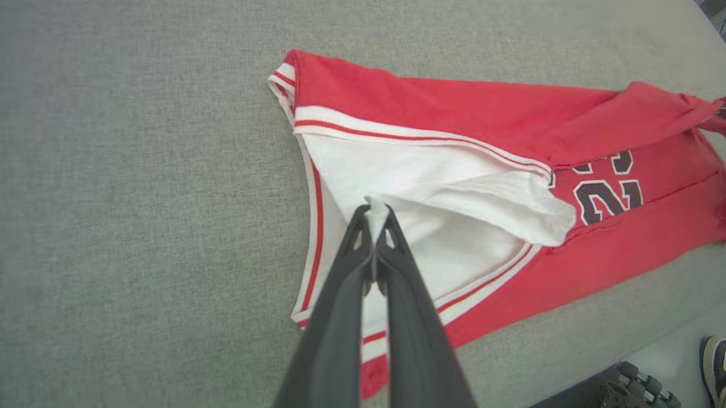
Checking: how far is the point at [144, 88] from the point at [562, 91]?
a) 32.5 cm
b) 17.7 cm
a
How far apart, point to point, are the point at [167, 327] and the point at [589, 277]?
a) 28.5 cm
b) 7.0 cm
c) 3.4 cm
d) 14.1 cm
a
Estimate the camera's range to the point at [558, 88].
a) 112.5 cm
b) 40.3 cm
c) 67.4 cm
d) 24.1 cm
d
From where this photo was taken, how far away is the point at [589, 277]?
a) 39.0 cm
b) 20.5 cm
b
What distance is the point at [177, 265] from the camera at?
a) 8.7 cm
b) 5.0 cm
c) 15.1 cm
c
